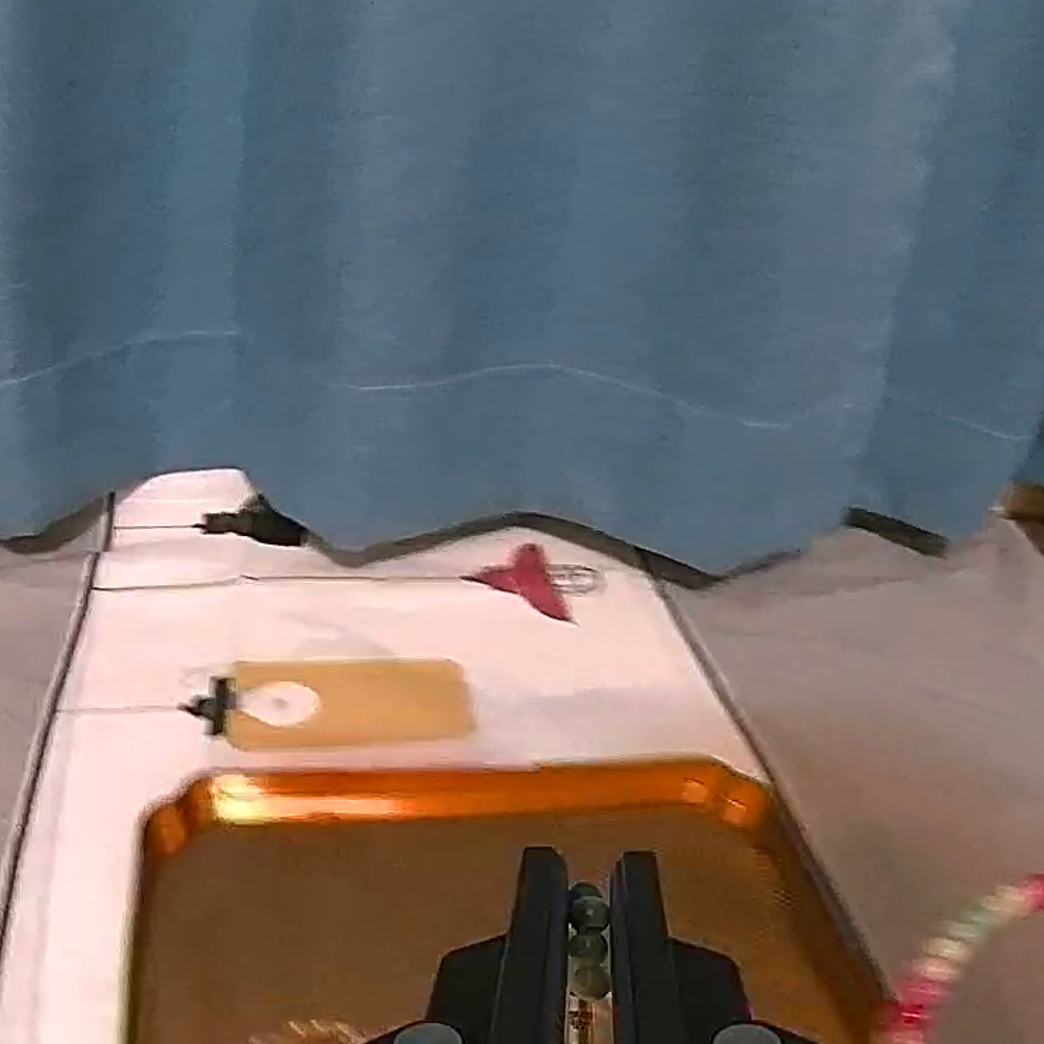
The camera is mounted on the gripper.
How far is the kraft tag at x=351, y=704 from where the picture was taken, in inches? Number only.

15.2

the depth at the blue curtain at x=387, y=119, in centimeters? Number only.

31.7

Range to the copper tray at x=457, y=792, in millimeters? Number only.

345

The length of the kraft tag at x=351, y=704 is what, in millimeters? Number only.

111

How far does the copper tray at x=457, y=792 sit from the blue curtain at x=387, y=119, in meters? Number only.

0.289

